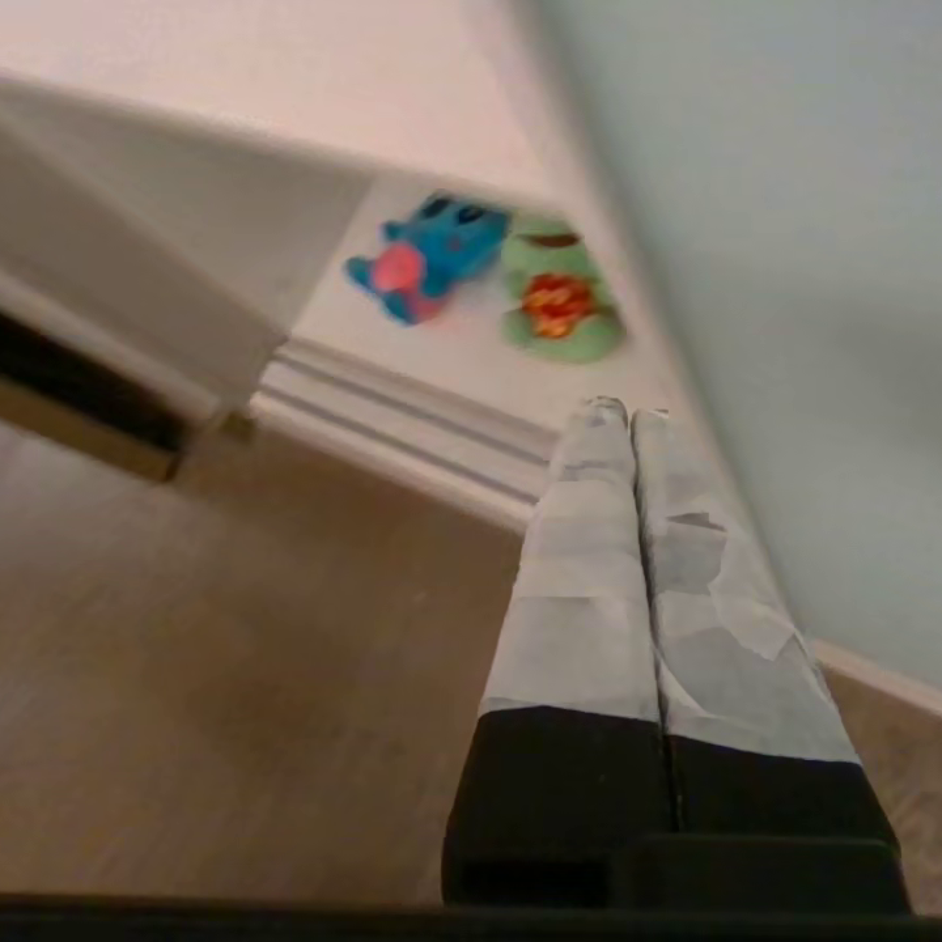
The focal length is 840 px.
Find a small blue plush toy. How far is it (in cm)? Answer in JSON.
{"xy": [441, 250], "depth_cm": 90.3}
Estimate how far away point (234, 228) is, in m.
0.916
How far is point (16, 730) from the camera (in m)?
1.083
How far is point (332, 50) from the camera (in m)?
0.456
